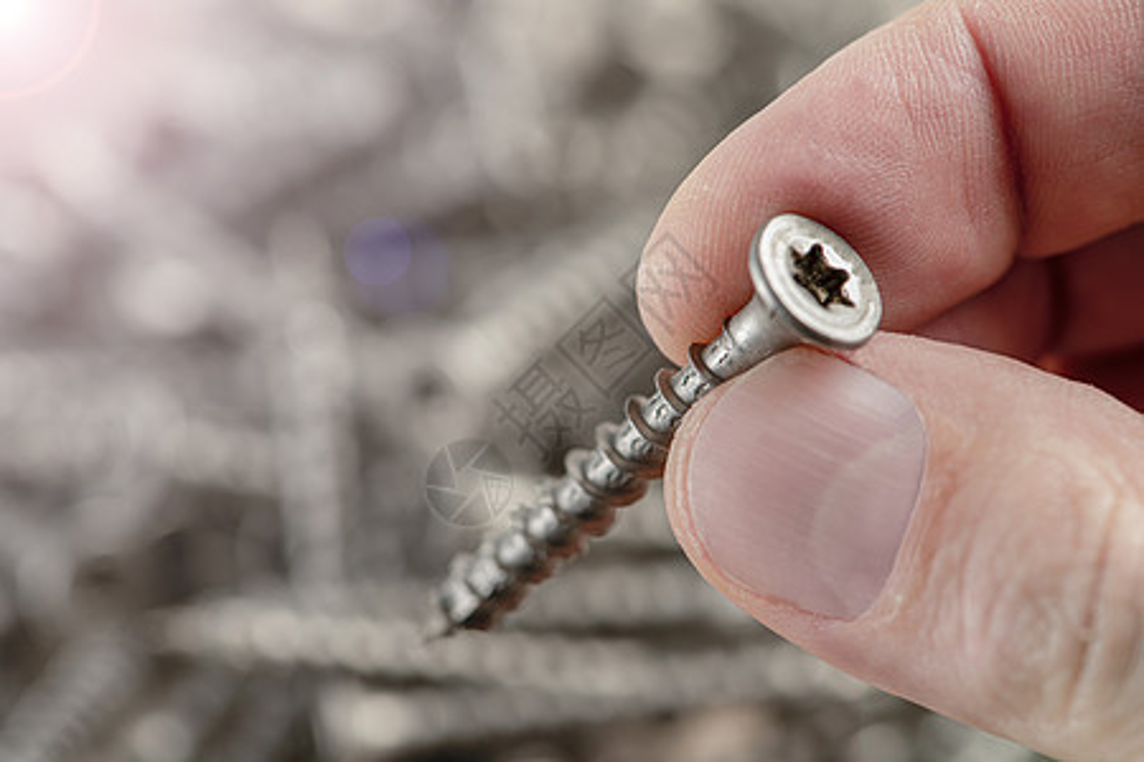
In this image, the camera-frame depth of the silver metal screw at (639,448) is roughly 0.081 m.
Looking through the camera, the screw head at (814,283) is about 0.075 m away.
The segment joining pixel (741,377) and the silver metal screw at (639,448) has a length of 0.008 m.
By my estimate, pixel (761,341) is 0.073 m from the camera.
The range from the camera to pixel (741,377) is 0.077 m.
